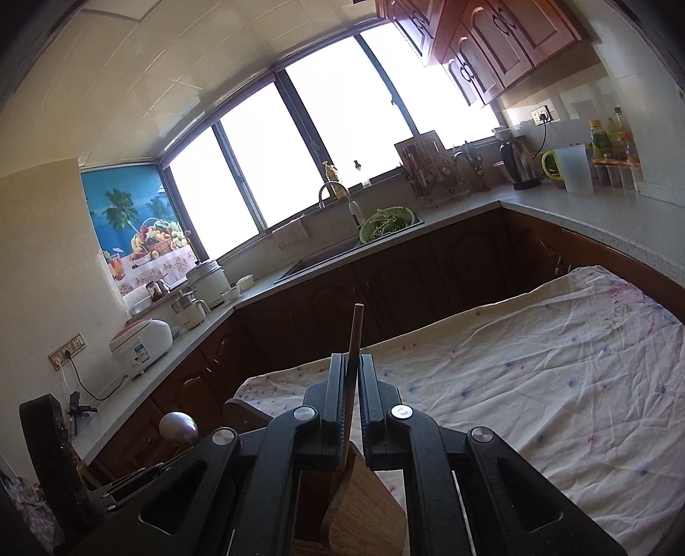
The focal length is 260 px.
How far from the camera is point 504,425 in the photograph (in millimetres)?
223

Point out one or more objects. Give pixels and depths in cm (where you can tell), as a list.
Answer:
- holder [364,509]: 12.1 cm
- wooden chopstick [354,338]
- spoon [179,428]: 17.0 cm

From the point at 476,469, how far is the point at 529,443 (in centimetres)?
22.6

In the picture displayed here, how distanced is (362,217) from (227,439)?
1.508 meters

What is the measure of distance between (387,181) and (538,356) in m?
1.431

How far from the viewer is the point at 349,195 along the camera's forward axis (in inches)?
58.21

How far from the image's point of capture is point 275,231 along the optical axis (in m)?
1.727

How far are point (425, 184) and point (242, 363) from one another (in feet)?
4.496

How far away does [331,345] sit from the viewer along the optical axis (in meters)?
1.344

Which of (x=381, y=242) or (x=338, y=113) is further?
(x=338, y=113)

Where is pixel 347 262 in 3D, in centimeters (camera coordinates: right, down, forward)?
(-0.1, -13.8, 116.0)

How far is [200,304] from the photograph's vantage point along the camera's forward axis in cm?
136.5

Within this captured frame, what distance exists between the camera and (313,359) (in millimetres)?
1398

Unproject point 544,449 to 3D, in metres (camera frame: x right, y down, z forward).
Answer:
(0.191, 0.152, 0.168)

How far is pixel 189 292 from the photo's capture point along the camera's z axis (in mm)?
1329

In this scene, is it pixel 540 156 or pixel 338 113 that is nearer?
pixel 540 156

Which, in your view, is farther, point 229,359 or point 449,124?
point 449,124

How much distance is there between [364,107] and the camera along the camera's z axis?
1.483 m
